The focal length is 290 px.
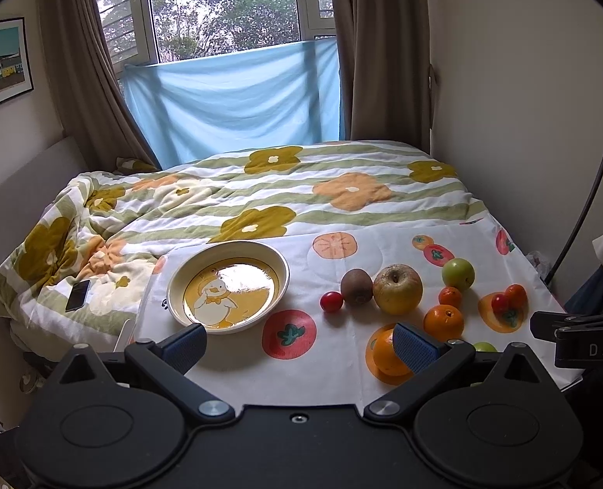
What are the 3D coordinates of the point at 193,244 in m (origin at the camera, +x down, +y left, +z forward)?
(-0.002, 0.353, 0.901)

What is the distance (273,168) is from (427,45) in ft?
3.581

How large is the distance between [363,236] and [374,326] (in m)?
0.210

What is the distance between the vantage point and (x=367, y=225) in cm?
89.2

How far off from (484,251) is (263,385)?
0.463 meters

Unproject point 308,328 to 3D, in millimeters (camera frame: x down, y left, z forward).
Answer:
(117, -10, 394)

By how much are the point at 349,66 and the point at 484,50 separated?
0.757m

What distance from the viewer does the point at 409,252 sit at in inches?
19.79

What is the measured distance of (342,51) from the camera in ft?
4.300

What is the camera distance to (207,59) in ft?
4.442

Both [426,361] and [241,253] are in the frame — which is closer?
[426,361]

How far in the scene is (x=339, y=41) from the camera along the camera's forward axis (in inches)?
49.87

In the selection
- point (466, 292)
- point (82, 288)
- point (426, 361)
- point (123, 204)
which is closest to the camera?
point (426, 361)

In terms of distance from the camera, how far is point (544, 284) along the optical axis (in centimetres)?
33.2

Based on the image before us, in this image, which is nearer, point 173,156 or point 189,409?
point 189,409

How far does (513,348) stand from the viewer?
0.079m

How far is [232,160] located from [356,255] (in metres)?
1.068

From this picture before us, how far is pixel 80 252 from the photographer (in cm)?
83.8

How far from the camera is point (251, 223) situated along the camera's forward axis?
0.939 metres

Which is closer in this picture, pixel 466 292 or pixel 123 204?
pixel 466 292

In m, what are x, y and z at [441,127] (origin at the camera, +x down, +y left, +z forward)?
(-0.646, -0.759, 1.357)

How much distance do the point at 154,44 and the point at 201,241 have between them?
133.8cm

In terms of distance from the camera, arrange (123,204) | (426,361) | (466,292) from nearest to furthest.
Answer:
(426,361) < (466,292) < (123,204)
